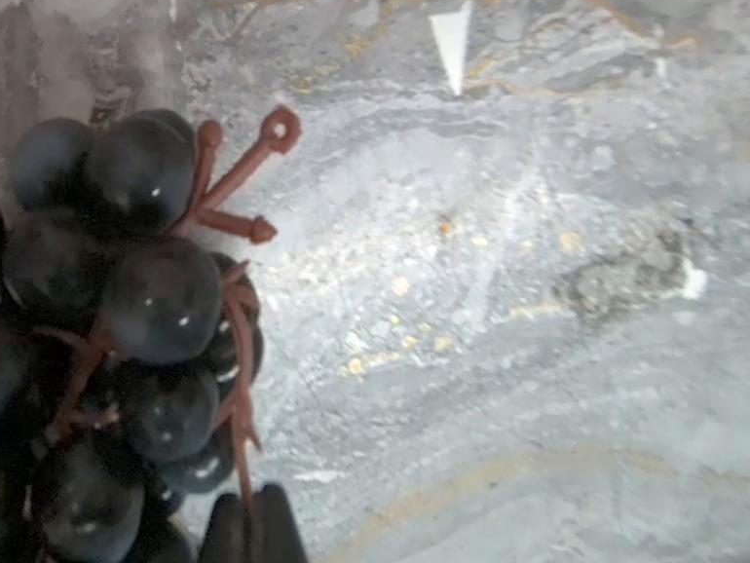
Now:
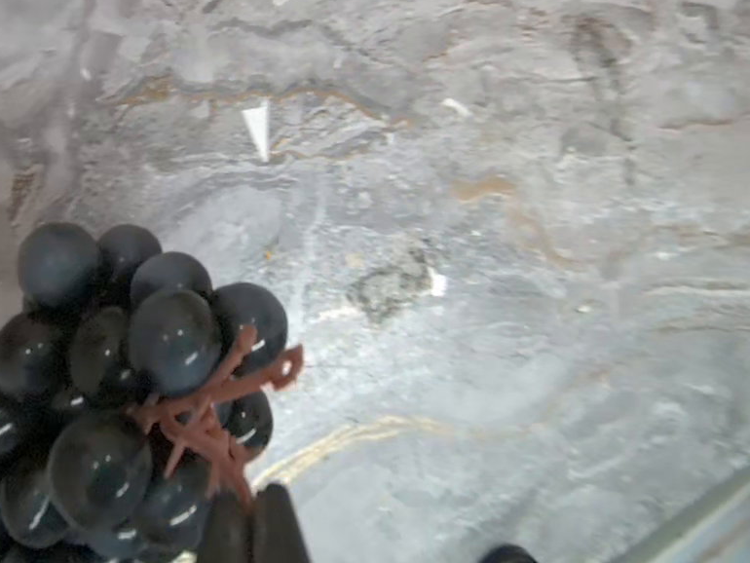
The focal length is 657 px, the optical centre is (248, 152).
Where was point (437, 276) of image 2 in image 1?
[695, 271]
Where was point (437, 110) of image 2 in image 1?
[749, 24]
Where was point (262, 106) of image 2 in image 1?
[462, 10]
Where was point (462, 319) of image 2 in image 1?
[719, 332]
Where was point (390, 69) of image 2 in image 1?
out of view
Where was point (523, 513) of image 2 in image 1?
out of view
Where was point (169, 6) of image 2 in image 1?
out of view
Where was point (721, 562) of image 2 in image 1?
out of view
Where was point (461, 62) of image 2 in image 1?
out of view
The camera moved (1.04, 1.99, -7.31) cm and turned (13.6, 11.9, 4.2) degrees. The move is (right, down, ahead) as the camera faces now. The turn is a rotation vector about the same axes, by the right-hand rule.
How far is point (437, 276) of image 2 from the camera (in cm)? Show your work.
In image 1: (695, 271)
Lens distortion: small, but non-square pixels can throw off triangulation
Estimated depth: about 25.7 cm
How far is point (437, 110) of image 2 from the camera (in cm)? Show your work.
In image 1: (749, 24)
Lens distortion: small
Without the rotation = (749, 24) rotated by (-13.6, -11.9, -4.2) degrees = (549, 161)
Parallax in x = 549 - 437 = 112 px
Pixels from centre = 549 - 248 = 301 px
Depth = (focal length * move right - pixels from centre * move ahead) / parallax = (657 * 1.04 - 301 * (-7.31)) / 112 = (683.28 - (-2200.31)) / 112 = 2883.59 / 112 = 25.7 cm
